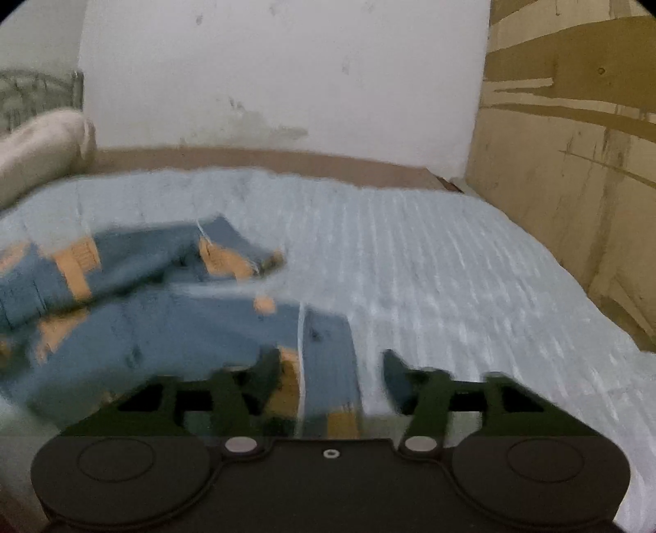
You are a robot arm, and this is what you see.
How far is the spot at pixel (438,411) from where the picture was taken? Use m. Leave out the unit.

0.07

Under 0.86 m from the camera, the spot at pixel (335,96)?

No.

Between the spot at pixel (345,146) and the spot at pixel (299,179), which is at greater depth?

spot at pixel (345,146)

